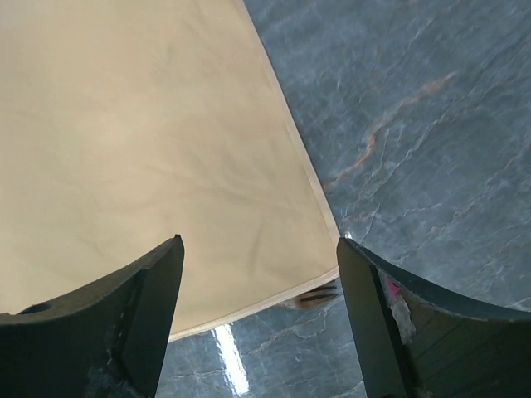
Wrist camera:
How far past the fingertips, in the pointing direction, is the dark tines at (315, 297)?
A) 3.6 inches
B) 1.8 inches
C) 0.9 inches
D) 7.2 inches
B
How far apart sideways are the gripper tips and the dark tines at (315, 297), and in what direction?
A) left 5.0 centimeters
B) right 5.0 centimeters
B
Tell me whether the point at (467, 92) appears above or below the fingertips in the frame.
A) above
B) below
A
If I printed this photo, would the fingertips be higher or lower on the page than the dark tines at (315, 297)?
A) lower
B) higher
B
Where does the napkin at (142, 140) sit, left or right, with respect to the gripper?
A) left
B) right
A
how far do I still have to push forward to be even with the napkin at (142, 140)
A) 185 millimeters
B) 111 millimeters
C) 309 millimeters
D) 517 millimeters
A
